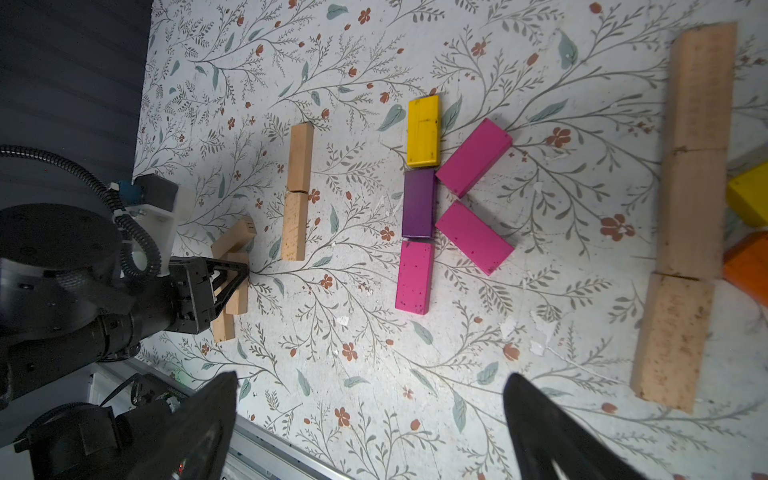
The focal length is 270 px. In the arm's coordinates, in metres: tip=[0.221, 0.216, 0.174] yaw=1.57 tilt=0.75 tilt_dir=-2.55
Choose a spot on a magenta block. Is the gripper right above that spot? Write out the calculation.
Magenta block: pixel (413, 277)
Where the gripper would land: (457, 321)
Error right in the picture ≈ -0.036 m
Error up in the picture ≈ 0.036 m
Picture right, in the arm's axes = (cos(yaw), sin(yaw)) = (cos(1.57), sin(1.57)) = (0.001, 1.000)
Picture up, in the arm's axes = (-sin(yaw), cos(yaw)) = (-1.000, 0.001)
Move = error right × picture right + error up × picture up = -0.036 × (0.001, 1.000) + 0.036 × (-1.000, 0.001) = (-0.036, -0.036) m
New position = tip + move = (0.221, 0.216) + (-0.036, -0.036) = (0.185, 0.180) m
Distance to move = √((-0.036)² + (-0.036)²) = 0.051 m
Lined up (within 0.02 m)? 0.051 ≥ 0.02, so no
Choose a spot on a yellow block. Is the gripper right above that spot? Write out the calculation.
Yellow block: pixel (423, 131)
Where the gripper would land: (457, 321)
Error right in the picture ≈ -0.022 m
Error up in the picture ≈ 0.162 m
Picture right, in the arm's axes = (cos(yaw), sin(yaw)) = (cos(1.57), sin(1.57)) = (0.001, 1.000)
Picture up, in the arm's axes = (-sin(yaw), cos(yaw)) = (-1.000, 0.001)
Move = error right × picture right + error up × picture up = -0.022 × (0.001, 1.000) + 0.162 × (-1.000, 0.001) = (-0.162, -0.022) m
New position = tip + move = (0.221, 0.216) + (-0.162, -0.022) = (0.059, 0.194) m
Distance to move = √((-0.162)² + (-0.022)²) = 0.163 m
Lined up (within 0.02 m)? 0.163 ≥ 0.02, so no
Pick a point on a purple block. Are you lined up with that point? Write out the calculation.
Purple block: pixel (419, 203)
Where the gripper would land: (457, 321)
Error right in the picture ≈ -0.028 m
Error up in the picture ≈ 0.099 m
Picture right, in the arm's axes = (cos(yaw), sin(yaw)) = (cos(1.57), sin(1.57)) = (0.001, 1.000)
Picture up, in the arm's axes = (-sin(yaw), cos(yaw)) = (-1.000, 0.001)
Move = error right × picture right + error up × picture up = -0.028 × (0.001, 1.000) + 0.099 × (-1.000, 0.001) = (-0.099, -0.028) m
New position = tip + move = (0.221, 0.216) + (-0.099, -0.028) = (0.122, 0.188) m
Distance to move = √((-0.099)² + (-0.028)²) = 0.103 m
Lined up (within 0.02 m)? 0.103 ≥ 0.02, so no
